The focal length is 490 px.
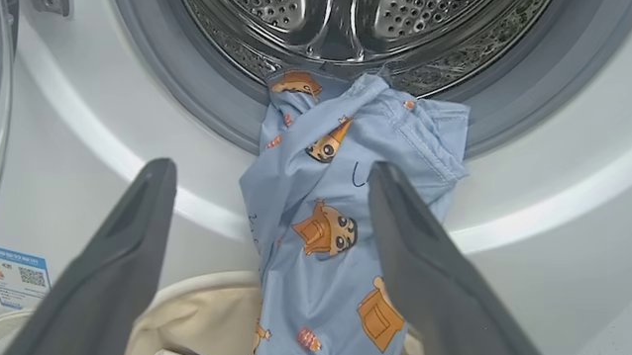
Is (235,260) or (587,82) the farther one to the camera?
(235,260)

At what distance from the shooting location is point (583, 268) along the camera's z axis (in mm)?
419

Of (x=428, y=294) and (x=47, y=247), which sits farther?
(x=47, y=247)

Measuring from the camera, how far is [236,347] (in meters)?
0.46

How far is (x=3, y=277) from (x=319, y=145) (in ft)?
1.27

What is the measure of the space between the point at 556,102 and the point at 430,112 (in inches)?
3.31

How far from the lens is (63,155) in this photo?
38.5 centimetres

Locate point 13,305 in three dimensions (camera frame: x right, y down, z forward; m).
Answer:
(-0.339, 0.145, 0.545)

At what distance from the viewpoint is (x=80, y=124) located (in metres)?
0.37

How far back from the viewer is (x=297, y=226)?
1.268 ft

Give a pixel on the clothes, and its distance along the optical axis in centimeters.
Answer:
(331, 271), 38.7 centimeters

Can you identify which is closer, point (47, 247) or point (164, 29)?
point (164, 29)

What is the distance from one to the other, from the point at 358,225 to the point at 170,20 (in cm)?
20.5

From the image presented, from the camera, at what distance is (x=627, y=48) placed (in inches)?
12.15

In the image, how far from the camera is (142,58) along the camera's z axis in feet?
1.12

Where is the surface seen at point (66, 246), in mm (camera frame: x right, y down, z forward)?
(-236, 67, 462)

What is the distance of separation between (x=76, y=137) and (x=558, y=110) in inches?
14.07

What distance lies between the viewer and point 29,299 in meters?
0.53
